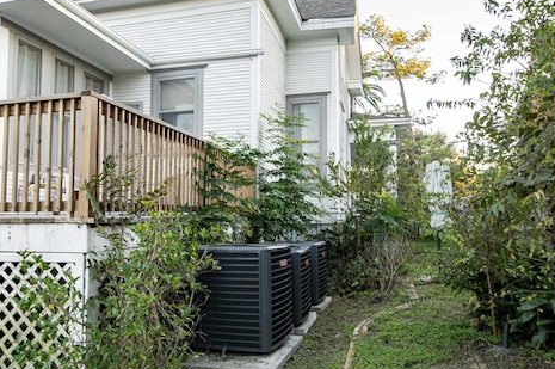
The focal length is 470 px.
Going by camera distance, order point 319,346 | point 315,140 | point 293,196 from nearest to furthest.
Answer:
1. point 319,346
2. point 293,196
3. point 315,140

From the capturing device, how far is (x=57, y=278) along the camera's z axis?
131 inches

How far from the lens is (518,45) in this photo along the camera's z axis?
3.46 m

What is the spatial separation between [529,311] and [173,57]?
21.4ft

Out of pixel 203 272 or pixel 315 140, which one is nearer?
pixel 203 272

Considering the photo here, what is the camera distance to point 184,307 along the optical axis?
2.78 meters

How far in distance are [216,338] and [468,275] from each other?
2314 mm

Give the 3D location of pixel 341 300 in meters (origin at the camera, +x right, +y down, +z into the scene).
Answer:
(0.85, 1.55, 6.25)

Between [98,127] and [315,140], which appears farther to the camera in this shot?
[315,140]

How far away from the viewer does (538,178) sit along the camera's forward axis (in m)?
3.03

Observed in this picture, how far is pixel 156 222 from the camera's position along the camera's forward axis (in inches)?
117

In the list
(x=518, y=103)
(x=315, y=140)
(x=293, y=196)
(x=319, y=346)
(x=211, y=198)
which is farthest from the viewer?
(x=315, y=140)

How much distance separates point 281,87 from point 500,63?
5842 mm

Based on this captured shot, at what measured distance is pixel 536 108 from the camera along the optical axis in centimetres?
321

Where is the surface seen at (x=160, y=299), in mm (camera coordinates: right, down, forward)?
(-678, 662, 2658)

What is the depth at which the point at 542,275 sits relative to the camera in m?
3.78

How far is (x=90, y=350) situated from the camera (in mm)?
2597

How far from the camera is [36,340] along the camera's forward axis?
10.7 ft

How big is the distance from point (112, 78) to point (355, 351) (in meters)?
6.43

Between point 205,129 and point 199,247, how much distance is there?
13.5ft

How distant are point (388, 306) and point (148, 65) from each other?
548 centimetres

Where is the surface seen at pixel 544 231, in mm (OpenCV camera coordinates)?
(1899, 332, 3394)

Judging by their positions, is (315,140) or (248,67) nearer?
(248,67)
